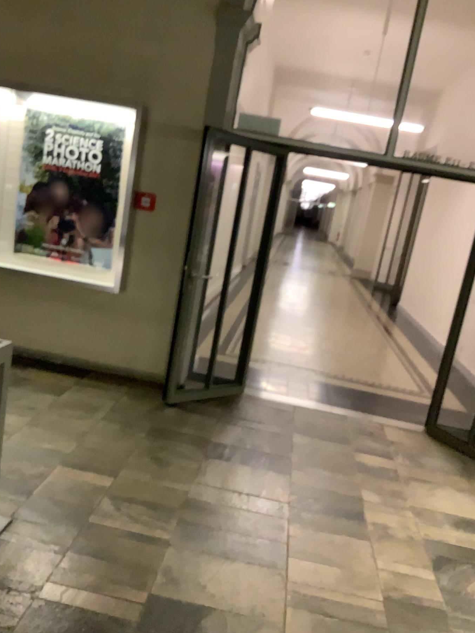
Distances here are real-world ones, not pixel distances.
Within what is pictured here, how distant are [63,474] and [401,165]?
342 cm

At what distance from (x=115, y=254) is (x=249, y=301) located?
119 cm

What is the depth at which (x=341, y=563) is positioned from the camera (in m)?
2.81

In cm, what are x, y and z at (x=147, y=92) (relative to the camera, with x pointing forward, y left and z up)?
(437, 71, 175)

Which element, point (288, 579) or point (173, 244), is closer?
point (288, 579)

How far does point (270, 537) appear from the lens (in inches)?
115

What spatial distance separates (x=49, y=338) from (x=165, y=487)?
219cm

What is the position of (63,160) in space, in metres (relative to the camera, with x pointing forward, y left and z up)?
(4.53, 1.41, 1.26)

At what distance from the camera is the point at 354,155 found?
175 inches

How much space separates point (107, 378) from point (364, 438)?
2155 mm

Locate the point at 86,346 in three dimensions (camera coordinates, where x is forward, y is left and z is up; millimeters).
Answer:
(4837, 1290, -255)

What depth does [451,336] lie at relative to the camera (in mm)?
4573

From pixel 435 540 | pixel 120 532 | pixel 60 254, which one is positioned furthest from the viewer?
pixel 60 254

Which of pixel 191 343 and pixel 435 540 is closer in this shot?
pixel 435 540

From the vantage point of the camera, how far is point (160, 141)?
4.42m

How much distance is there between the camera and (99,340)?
4.81 m

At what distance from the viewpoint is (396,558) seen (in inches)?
115

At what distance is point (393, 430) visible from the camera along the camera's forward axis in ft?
15.3

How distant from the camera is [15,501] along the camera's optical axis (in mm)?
2804

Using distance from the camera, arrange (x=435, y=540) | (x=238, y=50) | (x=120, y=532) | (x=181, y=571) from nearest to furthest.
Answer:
(x=181, y=571) < (x=120, y=532) < (x=435, y=540) < (x=238, y=50)

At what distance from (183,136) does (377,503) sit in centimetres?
302

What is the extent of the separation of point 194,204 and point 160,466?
201cm
